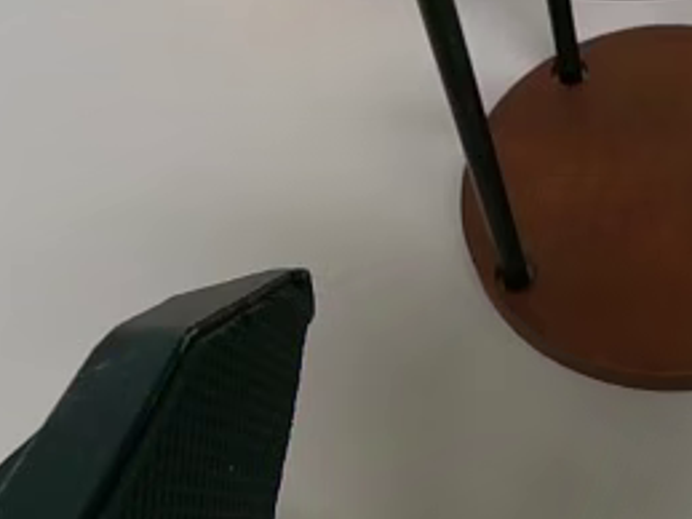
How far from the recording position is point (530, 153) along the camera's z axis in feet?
0.88

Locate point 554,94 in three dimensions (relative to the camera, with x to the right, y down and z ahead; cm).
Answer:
(5.5, -4.4, 27.6)

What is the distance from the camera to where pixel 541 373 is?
0.809 feet

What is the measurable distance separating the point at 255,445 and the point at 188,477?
0.01m

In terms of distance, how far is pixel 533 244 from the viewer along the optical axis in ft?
0.84

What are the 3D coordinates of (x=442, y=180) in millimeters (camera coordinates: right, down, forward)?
(26, -21, 280)

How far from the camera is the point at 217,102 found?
0.32 m

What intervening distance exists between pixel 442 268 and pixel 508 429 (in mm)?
46

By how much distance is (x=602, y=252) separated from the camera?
0.818ft

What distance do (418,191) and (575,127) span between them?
45mm

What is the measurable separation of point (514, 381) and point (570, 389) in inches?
0.53

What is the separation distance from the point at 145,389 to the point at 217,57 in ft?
0.85

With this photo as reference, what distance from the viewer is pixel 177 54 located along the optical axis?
329mm

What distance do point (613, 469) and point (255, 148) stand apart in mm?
136

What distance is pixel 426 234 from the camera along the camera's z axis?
273 mm

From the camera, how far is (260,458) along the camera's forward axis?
93 millimetres

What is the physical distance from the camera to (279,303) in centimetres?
9.8

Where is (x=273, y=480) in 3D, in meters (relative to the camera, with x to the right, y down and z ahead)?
(-0.006, 0.019, 0.096)
